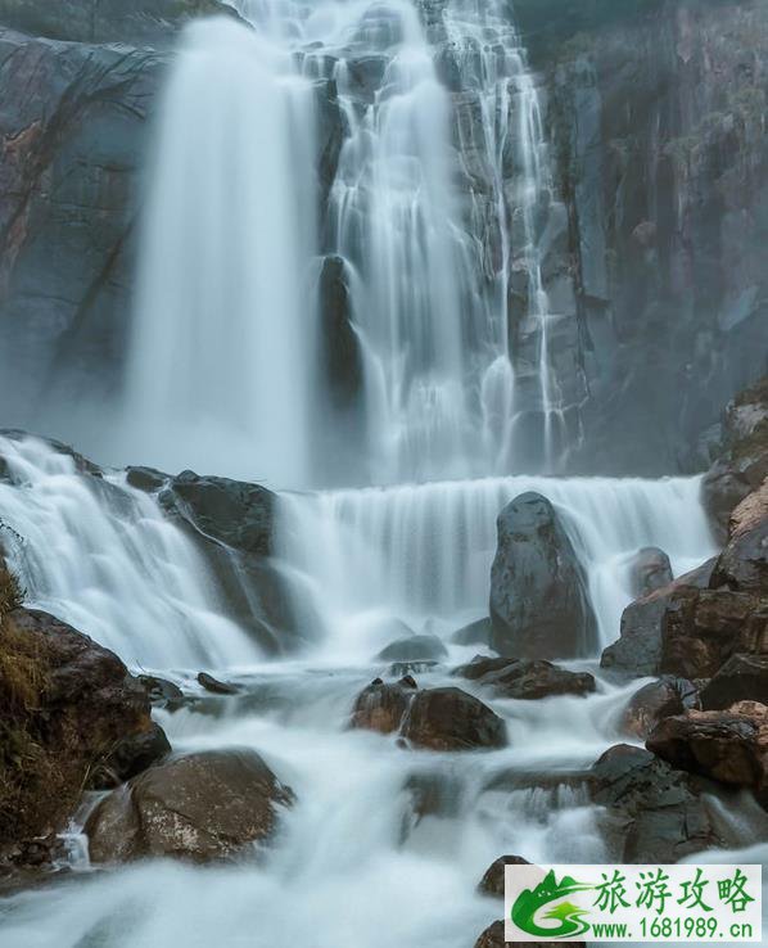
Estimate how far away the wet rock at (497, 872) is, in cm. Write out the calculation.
Opposite edges: (516, 855), (485, 896)
Actual size ~ 33.2 cm
Size in the image = sqrt((516 - 485)**2 + (896 - 855)**2) = 51 px
Focal length ~ 920 px
Distance from the camera = focal length * actual size / size in the image = 920 * 33.2 / 51 = 598.9 cm
